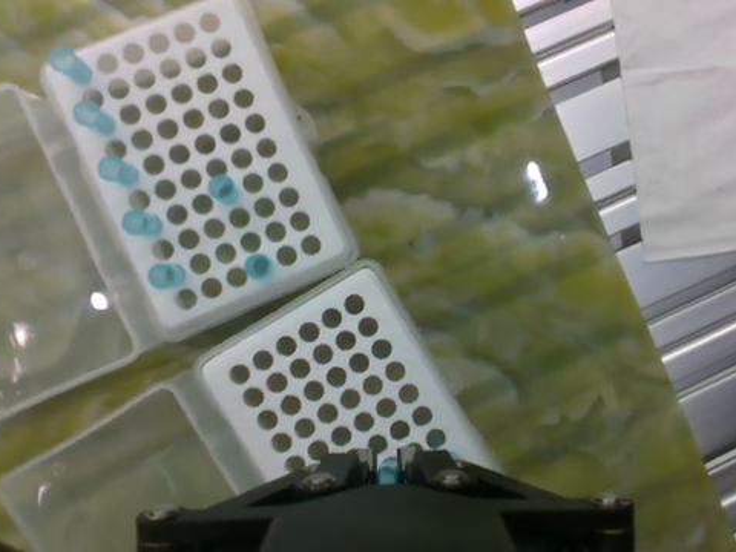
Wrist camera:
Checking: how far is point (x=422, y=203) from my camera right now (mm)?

337mm

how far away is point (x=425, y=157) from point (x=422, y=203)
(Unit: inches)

0.9in

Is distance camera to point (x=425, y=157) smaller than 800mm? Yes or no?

Yes

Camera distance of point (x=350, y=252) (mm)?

286mm

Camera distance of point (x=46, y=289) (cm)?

32.7cm

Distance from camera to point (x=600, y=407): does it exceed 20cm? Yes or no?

Yes

